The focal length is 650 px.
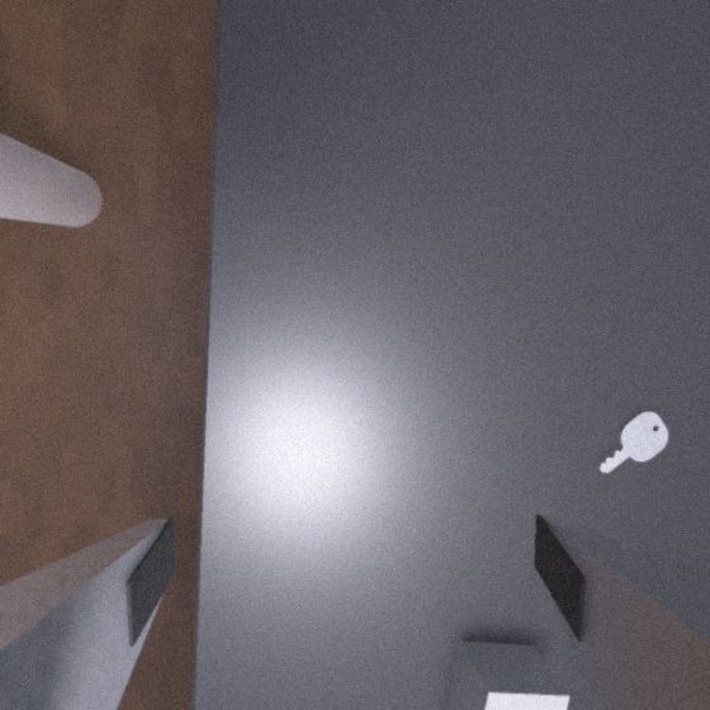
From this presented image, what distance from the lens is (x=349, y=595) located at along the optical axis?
1.217 feet

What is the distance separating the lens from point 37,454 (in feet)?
3.657

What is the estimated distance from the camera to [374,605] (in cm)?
37.5

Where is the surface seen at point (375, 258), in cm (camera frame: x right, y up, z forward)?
(1.1, 5.1, 34.3)

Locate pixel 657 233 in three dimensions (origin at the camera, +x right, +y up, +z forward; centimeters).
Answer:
(17.0, 6.8, 36.7)

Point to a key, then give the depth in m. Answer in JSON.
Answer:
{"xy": [638, 440], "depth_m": 0.383}

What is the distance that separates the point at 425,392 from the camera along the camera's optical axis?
0.359 meters

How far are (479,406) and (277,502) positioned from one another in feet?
0.406

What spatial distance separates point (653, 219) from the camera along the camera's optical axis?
0.366 meters

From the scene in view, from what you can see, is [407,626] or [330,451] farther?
[407,626]

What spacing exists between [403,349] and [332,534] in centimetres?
11.0

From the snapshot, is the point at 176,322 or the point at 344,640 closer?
the point at 344,640

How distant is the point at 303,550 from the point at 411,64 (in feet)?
0.864

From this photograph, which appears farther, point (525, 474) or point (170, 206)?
point (170, 206)

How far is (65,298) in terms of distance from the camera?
1083 millimetres

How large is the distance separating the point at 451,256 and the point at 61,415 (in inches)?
37.48

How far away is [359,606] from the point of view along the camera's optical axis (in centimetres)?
37.3

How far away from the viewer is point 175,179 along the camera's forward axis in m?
1.082
